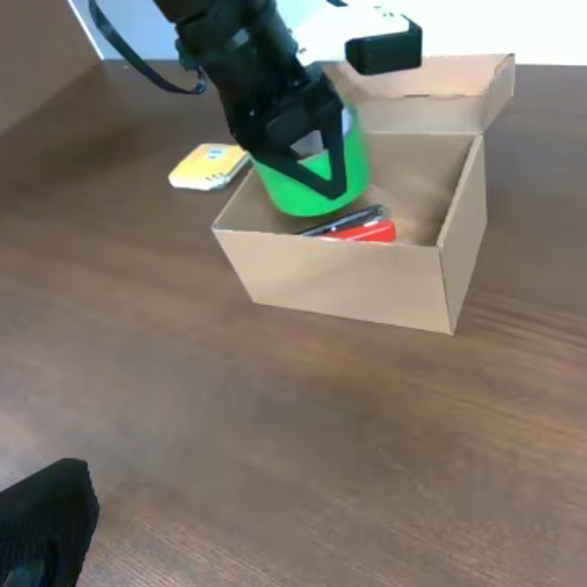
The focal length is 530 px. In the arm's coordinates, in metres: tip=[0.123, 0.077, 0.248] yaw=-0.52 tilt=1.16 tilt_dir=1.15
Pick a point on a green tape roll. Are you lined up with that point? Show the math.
Green tape roll: pixel (299, 201)
Going straight down, the gripper lands: below the picture
Error right in the picture ≈ -0.080 m
Error up in the picture ≈ 0.296 m
Picture right, in the arm's axes = (cos(yaw), sin(yaw)) = (cos(-0.52), sin(-0.52)) = (0.868, -0.497)
Picture up, in the arm's axes = (-sin(yaw), cos(yaw)) = (0.497, 0.868)
Move = error right × picture right + error up × picture up = -0.080 × (0.868, -0.497) + 0.296 × (0.497, 0.868) = (0.078, 0.297) m
Goal = tip + move = (0.123, 0.077) + (0.078, 0.297) = (0.201, 0.374) m
Length of the move = √(0.078² + 0.297²) = 0.307 m
Lined up (within 0.02 m)? 0.307 ≥ 0.02, so no
